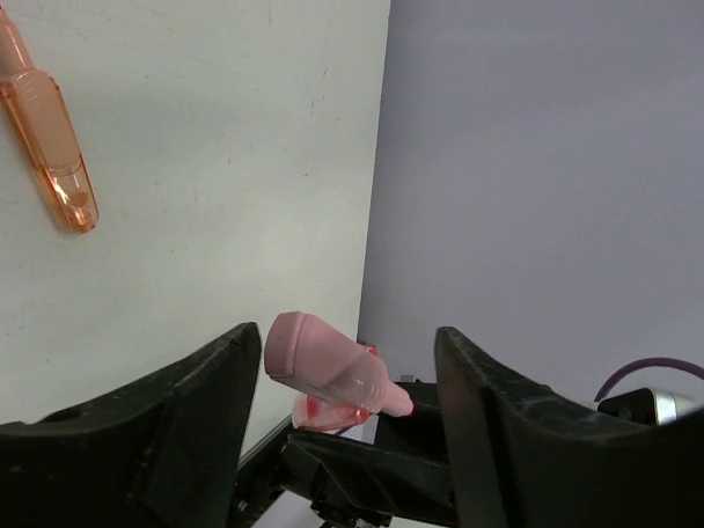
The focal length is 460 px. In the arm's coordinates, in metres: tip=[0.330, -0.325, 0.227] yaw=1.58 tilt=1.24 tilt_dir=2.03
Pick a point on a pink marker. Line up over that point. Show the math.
Pink marker: pixel (313, 358)
Where the gripper would land: (345, 333)
Gap right in the picture ~ -0.023 m
Gap up in the picture ~ 0.006 m (measured parallel to the ground, though from here the point appears below the landing spot)
Picture right, in the arm's axes = (cos(yaw), sin(yaw)) = (cos(1.58), sin(1.58)) = (-0.009, 1.000)
Picture up, in the arm's axes = (-sin(yaw), cos(yaw)) = (-1.000, -0.009)
Move = gap right * picture right + gap up * picture up = -0.023 * (-0.009, 1.000) + 0.006 * (-1.000, -0.009) = (-0.006, -0.023) m
Goal = tip + move = (0.330, -0.325) + (-0.006, -0.023) = (0.324, -0.348) m
Length of the move = sqrt((-0.006)**2 + (-0.023)**2) = 0.024 m
Lined up before the move (within 0.02 m)? 0.024 >= 0.02, so no
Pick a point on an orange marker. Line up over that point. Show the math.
Orange marker: pixel (31, 99)
Where the gripper would land: (345, 333)
Gap right in the picture ~ 0.046 m (measured parallel to the ground, though from here the point appears left of the landing spot)
Gap up in the picture ~ 0.066 m
Picture right, in the arm's axes = (cos(yaw), sin(yaw)) = (cos(1.58), sin(1.58)) = (-0.009, 1.000)
Picture up, in the arm's axes = (-sin(yaw), cos(yaw)) = (-1.000, -0.009)
Move = gap right * picture right + gap up * picture up = 0.046 * (-0.009, 1.000) + 0.066 * (-1.000, -0.009) = (-0.066, 0.045) m
Goal = tip + move = (0.330, -0.325) + (-0.066, 0.045) = (0.264, -0.280) m
Length of the move = sqrt((-0.066)**2 + 0.045**2) = 0.080 m
Lined up before the move (within 0.02 m)? 0.080 >= 0.02, so no
